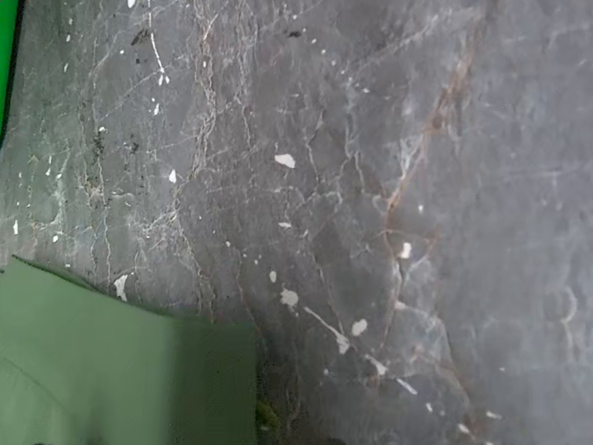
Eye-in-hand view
What is the distance between the camera and point column 300, row 136?
1. 5.2 inches
2. 8.7 inches
1
How far does the camera sit from point column 100, row 202?
1. 6.7 inches
2. 3.6 inches
1
Which of point column 583, row 41 and point column 230, row 56 is at the greater distance from the camera?
1. point column 230, row 56
2. point column 583, row 41
1
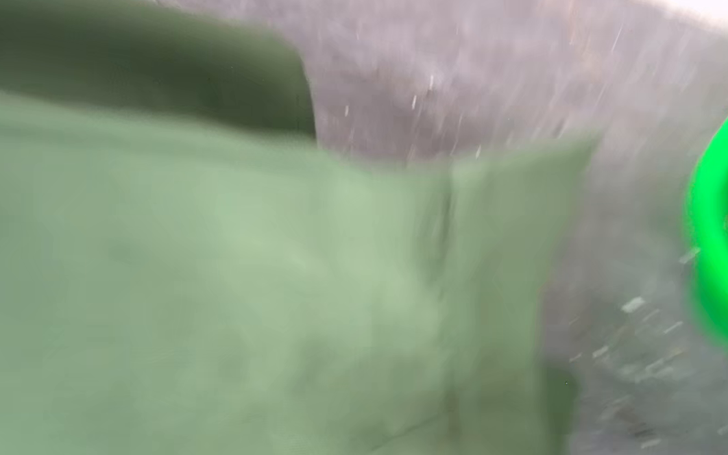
What is the distance between the camera and point column 362, row 17?
1. 26.2 inches
2. 18.1 inches
2
How far does the camera sit from point column 328, row 68?
1. 17.1 inches
2. 82.5 inches
3. 181.4 inches
4. 37.5 inches
1
Which of point column 593, row 133 and point column 419, row 44 is at the greater distance from the camera?
1. point column 419, row 44
2. point column 593, row 133
1
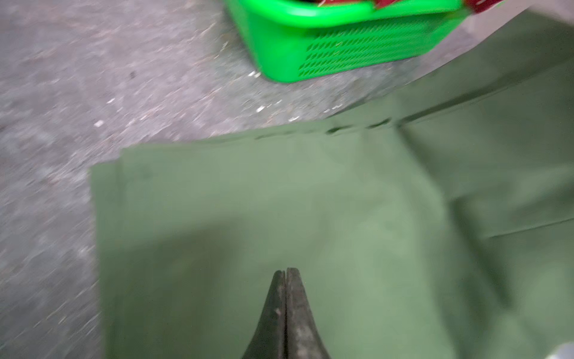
What is the distance between the camera and point column 263, row 316?
1. 4.7 inches
2. 2.7 inches
3. 7.9 inches
2
How far does the camera sit from point column 274, row 307?
1. 4.3 inches
2. 2.8 inches
2
Which of point column 365, row 155 and point column 486, row 286 is at the greater distance from the camera?
1. point column 486, row 286
2. point column 365, row 155
2
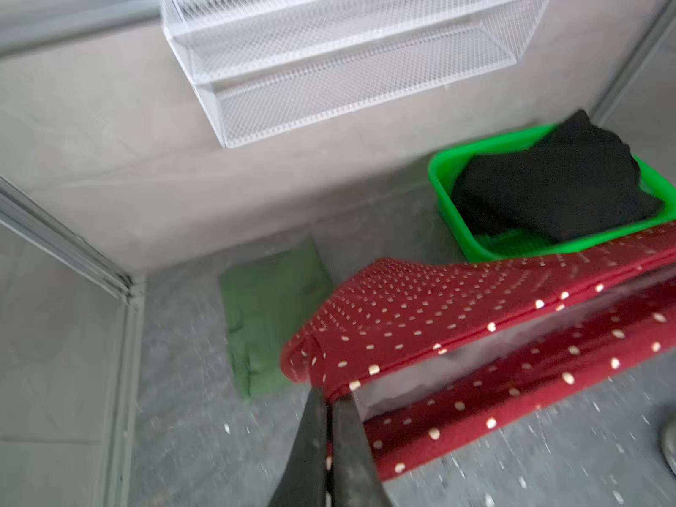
What is the distance between the camera and point column 33, row 106?
1. 14.0 inches
2. 7.8 inches
1
How far does the camera sit from point column 86, row 34?
1. 23.3 inches
2. 12.4 inches
2
Which of point column 186, row 372 and point column 123, row 324 is at the greater distance from the camera?
1. point column 186, row 372
2. point column 123, row 324
2
